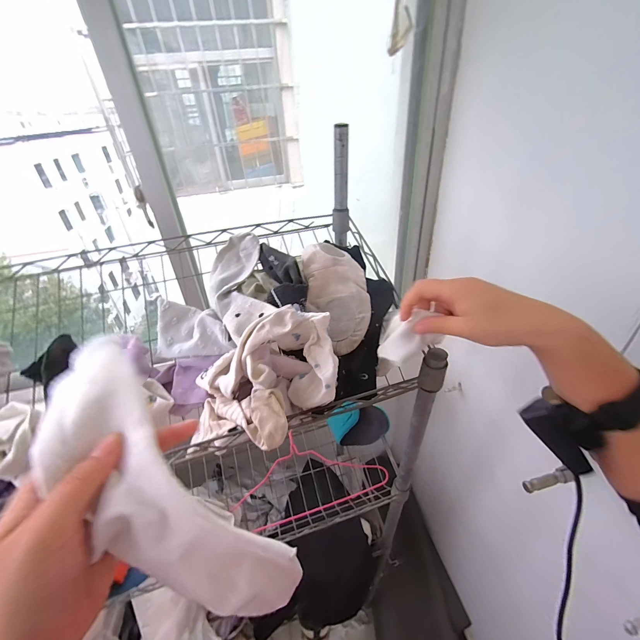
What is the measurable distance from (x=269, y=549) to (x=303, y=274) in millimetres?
367

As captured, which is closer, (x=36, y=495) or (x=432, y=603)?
(x=36, y=495)

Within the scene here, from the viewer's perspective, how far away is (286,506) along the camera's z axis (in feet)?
2.955

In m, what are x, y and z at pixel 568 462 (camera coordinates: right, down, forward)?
(0.239, 0.137, 0.297)

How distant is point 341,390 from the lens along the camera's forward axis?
1.390 feet

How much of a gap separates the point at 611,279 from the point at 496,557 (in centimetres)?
85.8

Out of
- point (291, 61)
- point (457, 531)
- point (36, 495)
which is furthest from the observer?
point (291, 61)

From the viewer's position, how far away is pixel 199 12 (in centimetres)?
201.2

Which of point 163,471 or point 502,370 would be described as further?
point 502,370

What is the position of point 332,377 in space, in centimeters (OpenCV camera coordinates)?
(1.4, 6.6, 35.5)

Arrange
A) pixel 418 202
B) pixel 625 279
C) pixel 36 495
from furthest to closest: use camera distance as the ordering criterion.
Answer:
pixel 418 202, pixel 625 279, pixel 36 495

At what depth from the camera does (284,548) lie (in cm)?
21.3

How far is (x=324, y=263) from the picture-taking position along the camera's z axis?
492 millimetres

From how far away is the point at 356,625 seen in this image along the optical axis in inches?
43.83

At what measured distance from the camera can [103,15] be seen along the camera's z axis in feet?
1.576

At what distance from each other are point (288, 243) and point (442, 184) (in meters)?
0.432

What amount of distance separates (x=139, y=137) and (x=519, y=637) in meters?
1.483

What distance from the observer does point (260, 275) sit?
0.501 metres

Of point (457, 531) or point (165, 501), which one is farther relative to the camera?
point (457, 531)

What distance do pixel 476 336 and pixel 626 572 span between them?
51.7 cm

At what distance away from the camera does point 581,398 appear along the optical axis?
0.285m

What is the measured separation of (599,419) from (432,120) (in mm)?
661

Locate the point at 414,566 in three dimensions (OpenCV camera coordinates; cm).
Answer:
(34.1, 88.3, 110.9)
